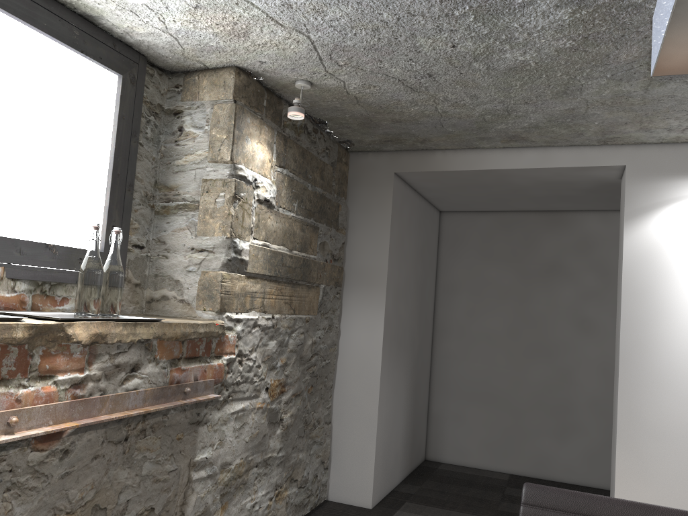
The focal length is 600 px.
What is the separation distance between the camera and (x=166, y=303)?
252cm

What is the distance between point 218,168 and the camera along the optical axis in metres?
2.51

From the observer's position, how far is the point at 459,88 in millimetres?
2591

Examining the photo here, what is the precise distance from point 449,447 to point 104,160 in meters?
3.51

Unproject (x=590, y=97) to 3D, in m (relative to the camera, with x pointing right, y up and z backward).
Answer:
(1.07, 0.70, -2.59)

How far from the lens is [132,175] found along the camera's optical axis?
244 cm

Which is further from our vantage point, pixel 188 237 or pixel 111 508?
pixel 188 237

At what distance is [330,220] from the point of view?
3.48 metres

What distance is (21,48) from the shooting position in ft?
6.46

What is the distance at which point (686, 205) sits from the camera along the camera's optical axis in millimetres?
3074

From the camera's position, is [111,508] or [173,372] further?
[173,372]

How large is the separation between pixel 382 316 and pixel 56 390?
2202 millimetres

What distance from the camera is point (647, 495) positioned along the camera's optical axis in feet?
9.85

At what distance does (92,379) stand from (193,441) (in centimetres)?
64

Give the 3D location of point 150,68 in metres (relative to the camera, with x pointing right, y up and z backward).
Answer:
(-0.82, 0.80, -2.53)

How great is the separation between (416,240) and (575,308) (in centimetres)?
135

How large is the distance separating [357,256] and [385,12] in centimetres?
190

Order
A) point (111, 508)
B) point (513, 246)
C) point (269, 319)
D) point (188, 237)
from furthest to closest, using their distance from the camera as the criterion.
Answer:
point (513, 246) → point (269, 319) → point (188, 237) → point (111, 508)

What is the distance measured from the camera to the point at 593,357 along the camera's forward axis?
14.5ft

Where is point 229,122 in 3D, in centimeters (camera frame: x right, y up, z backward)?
(-48, 56, -248)

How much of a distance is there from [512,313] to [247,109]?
2904 mm

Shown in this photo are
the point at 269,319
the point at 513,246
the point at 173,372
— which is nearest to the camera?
the point at 173,372
